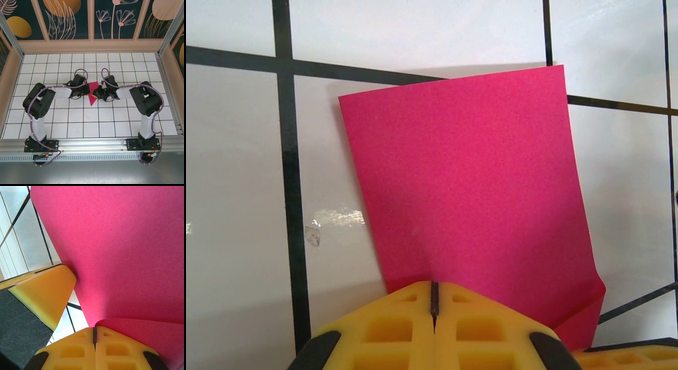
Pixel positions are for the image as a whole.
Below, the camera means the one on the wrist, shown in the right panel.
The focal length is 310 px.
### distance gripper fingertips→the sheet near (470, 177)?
4.1 cm

